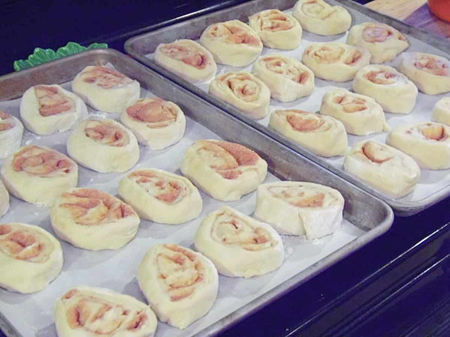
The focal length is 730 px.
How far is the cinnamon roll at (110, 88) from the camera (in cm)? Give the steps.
Opposite edges: (78, 72), (130, 103)
Actual size ≈ 6.9 cm
Size in pixels = √((130 - 78)² + (103 - 72)²) = 61 px
Distance from the camera = focal length × actual size / size in pixels = 730 × 6.9 / 61 = 82.6 cm
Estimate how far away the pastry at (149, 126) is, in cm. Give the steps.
Opposite edges: (120, 119), (185, 119)
Actual size ≈ 7.0 cm
Size in pixels = 185 - 120 = 65 px
Distance from the camera = focal length × actual size / size in pixels = 730 × 7.0 / 65 = 78.6 cm
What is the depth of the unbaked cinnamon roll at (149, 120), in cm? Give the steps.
Opposite edges: (120, 120), (185, 120)
Actual size ≈ 7.0 cm
Size in pixels = 185 - 120 = 65 px
Distance from the camera = focal length × actual size / size in pixels = 730 × 7.0 / 65 = 78.6 cm
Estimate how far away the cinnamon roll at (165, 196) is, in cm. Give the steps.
Opposite edges: (119, 182), (202, 210)
Actual size ≈ 7.9 cm
Size in pixels = √((202 - 119)² + (210 - 182)²) = 88 px
Distance from the camera = focal length × actual size / size in pixels = 730 × 7.9 / 88 = 65.5 cm
